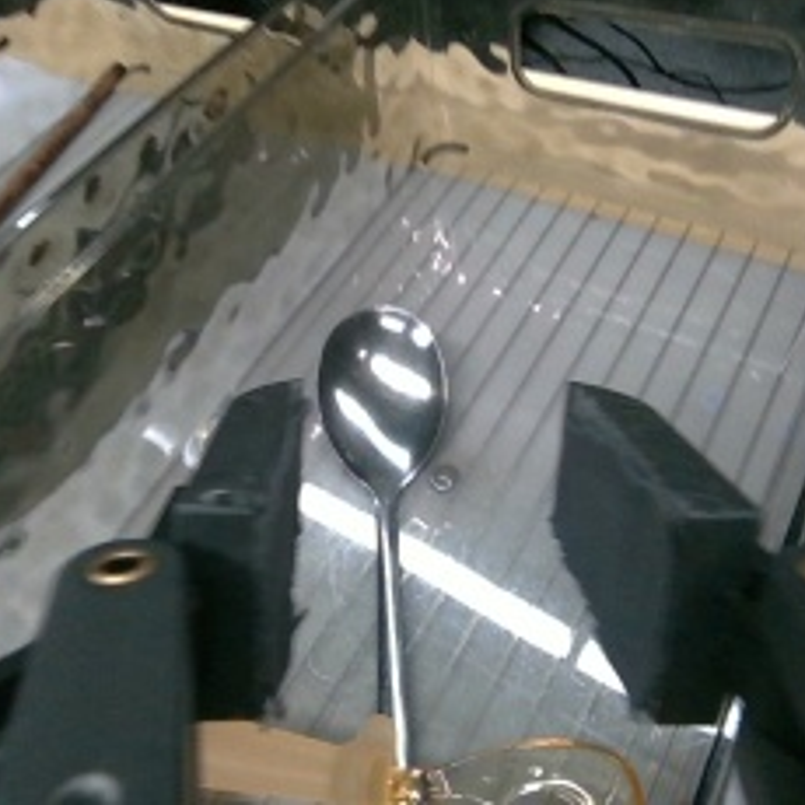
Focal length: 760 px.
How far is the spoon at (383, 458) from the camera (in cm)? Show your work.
Physical span ≈ 10.1 cm
Opposite edges: (383, 309), (383, 708)
Span in pixels = 708 - 309 = 399 px
Distance = focal length × physical span / span in pixels = 760 × 10.1 / 399 = 19.2 cm
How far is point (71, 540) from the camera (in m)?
0.215
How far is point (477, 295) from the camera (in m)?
0.243
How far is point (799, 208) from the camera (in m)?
0.223
